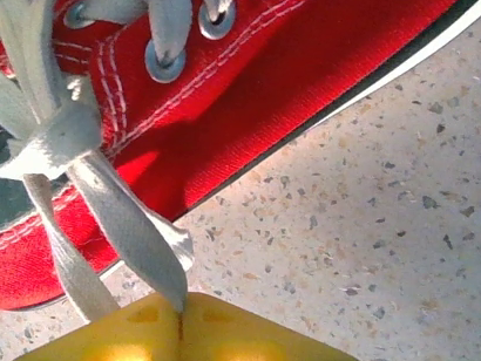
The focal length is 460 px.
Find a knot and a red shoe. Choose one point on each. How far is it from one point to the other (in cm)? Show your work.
Knot: pixel (65, 138), depth: about 7.9 cm
Red shoe: pixel (320, 24), depth: about 10.5 cm
Gap in the image plane: about 5.9 cm
Depth gap = 10.5 - 7.9 = 2.6 cm
Total distance = sqrt(gap in the image plane^2 + depth gap^2) = sqrt(5.9^2 + 2.6^2) = 6.4 cm
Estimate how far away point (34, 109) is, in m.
0.08
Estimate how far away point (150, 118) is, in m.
0.10
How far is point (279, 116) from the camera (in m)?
0.11
